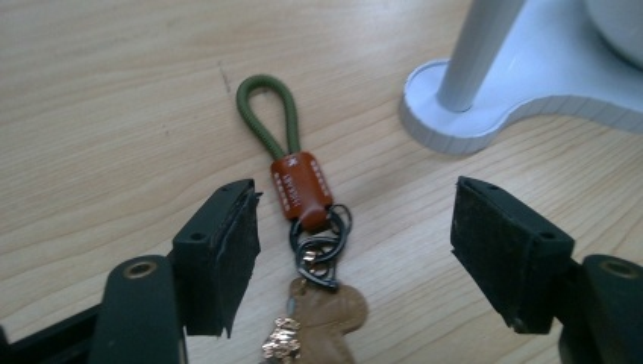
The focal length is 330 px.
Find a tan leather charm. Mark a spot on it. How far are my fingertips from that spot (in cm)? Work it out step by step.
Where the fingertips would meet: pixel (349, 204), depth ~ 11.4 cm
Tan leather charm: pixel (329, 311), depth ~ 14.4 cm
Forward = object depth - fingertip depth = 14.4 - 11.4 = 3.0 cm
Right of the fingertips ~ -0.6 cm
Down from the fingertips ~ 4.9 cm
Distance = sqrt(forward**2 + right**2 + down**2) = sqrt(3.0**2 + (-0.6)**2 + 4.9**2) = 5.8 cm
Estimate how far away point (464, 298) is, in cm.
14.8
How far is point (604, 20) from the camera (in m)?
0.185
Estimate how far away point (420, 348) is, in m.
0.139
